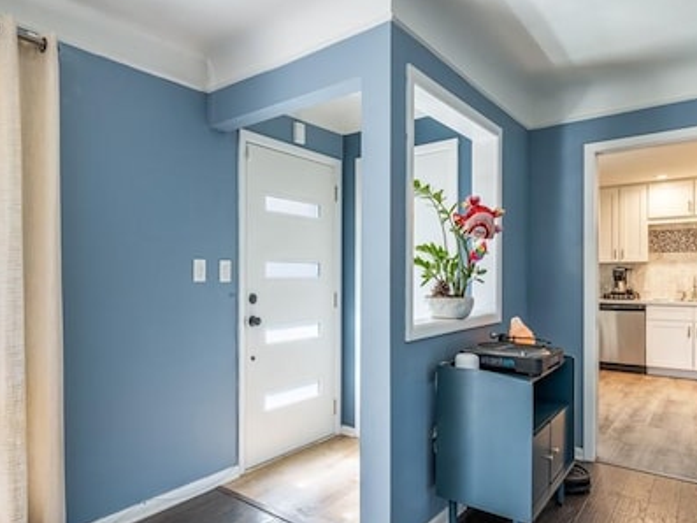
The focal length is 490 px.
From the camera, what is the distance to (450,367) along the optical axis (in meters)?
2.32

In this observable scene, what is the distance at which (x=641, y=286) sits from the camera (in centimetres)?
705

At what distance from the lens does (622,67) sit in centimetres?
326

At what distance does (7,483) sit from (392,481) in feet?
5.02

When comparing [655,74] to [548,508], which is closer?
[548,508]

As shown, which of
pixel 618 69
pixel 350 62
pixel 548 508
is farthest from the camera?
pixel 618 69

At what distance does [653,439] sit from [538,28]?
306cm

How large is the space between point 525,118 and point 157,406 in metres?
3.06

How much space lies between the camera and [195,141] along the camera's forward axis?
2740 mm

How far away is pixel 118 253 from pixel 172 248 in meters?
0.32

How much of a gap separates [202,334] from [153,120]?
119cm

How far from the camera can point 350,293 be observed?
151 inches

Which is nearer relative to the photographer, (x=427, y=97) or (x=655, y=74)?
(x=427, y=97)

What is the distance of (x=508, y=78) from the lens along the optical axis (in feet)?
10.7

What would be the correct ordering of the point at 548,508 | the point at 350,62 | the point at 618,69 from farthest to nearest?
the point at 618,69
the point at 548,508
the point at 350,62

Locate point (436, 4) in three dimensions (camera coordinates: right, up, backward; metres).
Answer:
(0.38, 1.16, -2.38)

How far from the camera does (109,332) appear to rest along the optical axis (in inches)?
88.9

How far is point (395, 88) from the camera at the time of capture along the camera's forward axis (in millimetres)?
2148

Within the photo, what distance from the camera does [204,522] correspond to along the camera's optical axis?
7.67 feet

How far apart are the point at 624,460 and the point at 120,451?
10.4 feet

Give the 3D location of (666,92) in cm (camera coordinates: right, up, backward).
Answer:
(193, 103, -332)

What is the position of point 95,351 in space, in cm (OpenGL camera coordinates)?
(-120, -43, -219)

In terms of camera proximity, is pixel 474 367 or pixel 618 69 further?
pixel 618 69
